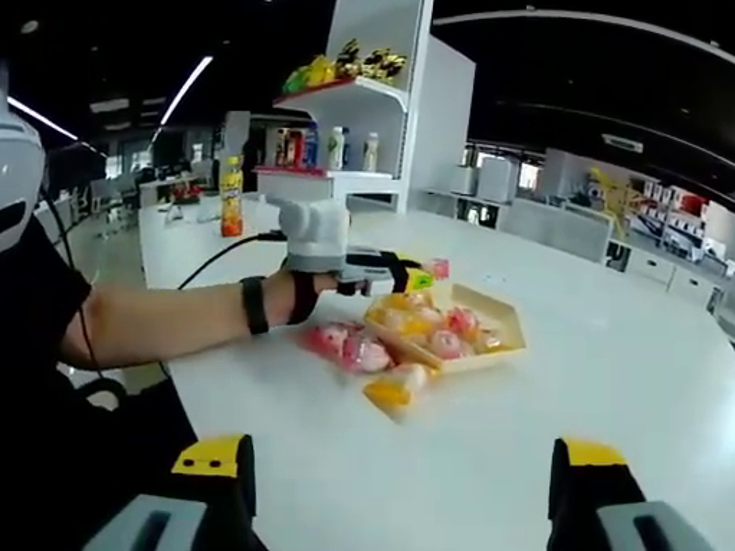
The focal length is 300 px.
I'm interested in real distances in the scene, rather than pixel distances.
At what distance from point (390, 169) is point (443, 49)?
2.542m

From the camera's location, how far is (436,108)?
2.786 meters

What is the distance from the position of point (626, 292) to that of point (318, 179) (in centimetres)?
107.8

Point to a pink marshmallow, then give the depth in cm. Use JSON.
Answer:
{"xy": [351, 347], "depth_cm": 30.4}

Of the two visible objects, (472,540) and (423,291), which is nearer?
(472,540)

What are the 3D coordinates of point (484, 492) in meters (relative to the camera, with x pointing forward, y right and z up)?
(0.171, 0.083, -0.162)

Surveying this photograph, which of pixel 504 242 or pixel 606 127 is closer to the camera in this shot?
pixel 504 242

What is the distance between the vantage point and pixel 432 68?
2.551m

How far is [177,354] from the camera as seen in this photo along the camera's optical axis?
29.7 centimetres

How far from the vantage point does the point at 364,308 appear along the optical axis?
447mm

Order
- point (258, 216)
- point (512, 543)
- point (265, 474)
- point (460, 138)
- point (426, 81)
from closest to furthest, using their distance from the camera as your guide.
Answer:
1. point (512, 543)
2. point (265, 474)
3. point (258, 216)
4. point (426, 81)
5. point (460, 138)

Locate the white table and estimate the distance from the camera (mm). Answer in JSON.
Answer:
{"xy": [532, 455], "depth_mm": 199}

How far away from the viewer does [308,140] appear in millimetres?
1255

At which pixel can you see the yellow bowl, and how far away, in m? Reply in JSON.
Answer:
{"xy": [448, 335], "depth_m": 0.325}

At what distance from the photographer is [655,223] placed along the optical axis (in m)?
4.252

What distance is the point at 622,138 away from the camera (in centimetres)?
399.2

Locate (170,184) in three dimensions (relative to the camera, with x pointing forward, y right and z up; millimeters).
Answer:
(4668, -3750, 1745)

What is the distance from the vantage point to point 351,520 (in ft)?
0.505

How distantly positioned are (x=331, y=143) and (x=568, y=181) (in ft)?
19.551

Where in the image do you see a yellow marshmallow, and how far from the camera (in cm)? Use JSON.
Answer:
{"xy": [396, 384], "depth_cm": 26.6}

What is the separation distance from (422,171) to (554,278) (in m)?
2.460
